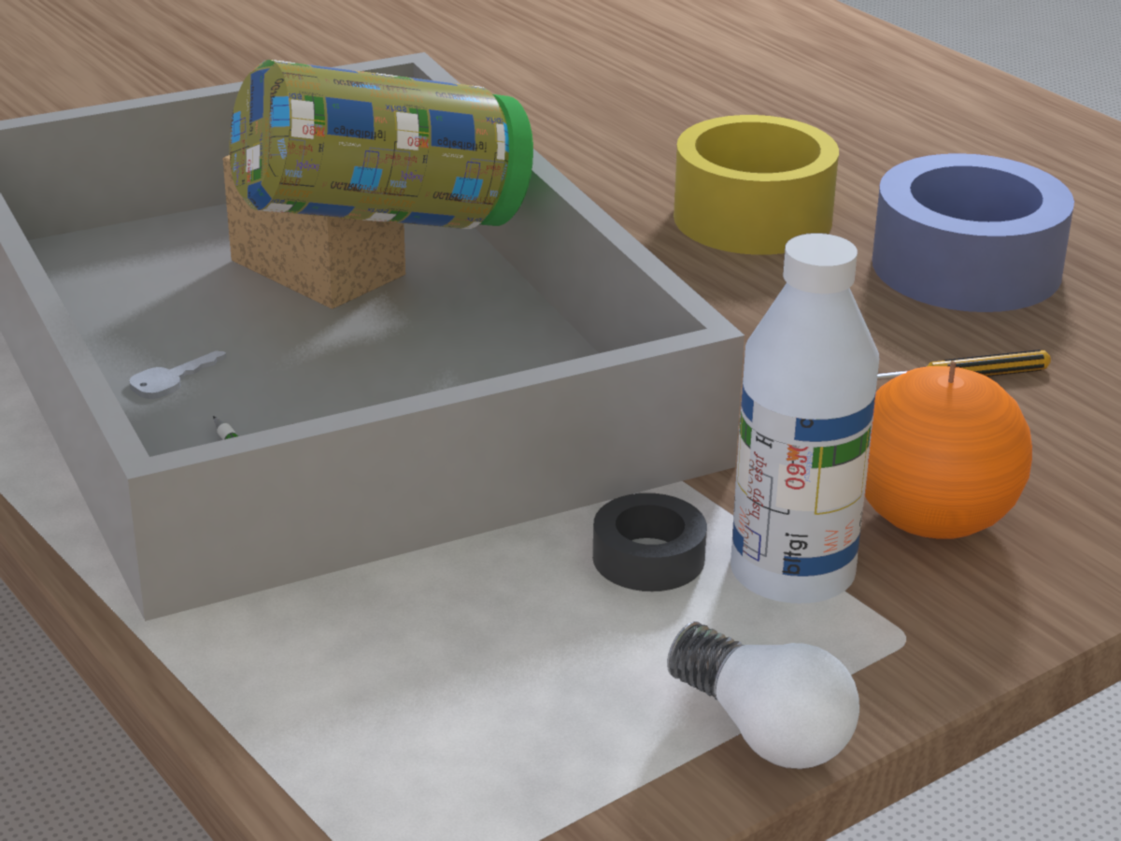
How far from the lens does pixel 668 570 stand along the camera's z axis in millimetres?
906

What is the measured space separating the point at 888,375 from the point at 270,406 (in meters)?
0.33

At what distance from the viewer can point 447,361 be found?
3.545 ft

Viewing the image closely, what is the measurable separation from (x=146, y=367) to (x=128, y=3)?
0.57 metres

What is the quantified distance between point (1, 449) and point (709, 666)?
0.40m

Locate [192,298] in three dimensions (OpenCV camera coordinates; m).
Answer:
(-0.208, -0.069, 1.137)

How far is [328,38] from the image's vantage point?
149.1 centimetres

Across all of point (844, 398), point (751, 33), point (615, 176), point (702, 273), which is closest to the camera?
point (844, 398)

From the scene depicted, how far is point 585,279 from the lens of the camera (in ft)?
3.56

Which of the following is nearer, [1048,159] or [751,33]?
[1048,159]

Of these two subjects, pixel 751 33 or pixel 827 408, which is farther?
pixel 751 33

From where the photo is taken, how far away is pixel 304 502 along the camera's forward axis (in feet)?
2.94

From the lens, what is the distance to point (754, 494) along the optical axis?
0.89 m

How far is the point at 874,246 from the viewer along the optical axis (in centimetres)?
118.1

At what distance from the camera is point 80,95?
1.39 m

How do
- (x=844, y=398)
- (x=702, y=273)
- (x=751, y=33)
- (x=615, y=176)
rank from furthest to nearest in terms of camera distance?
(x=751, y=33), (x=615, y=176), (x=702, y=273), (x=844, y=398)

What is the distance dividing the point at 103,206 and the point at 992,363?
0.53 meters

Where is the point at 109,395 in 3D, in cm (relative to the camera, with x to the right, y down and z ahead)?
(-20.3, -1.1, 90.7)

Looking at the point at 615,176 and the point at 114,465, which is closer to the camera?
the point at 114,465

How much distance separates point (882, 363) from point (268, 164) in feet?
1.13

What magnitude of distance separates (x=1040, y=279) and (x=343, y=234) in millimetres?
394

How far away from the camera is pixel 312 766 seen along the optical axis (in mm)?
808

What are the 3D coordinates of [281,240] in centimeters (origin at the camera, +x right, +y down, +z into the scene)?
(-15.7, -10.1, 113.5)
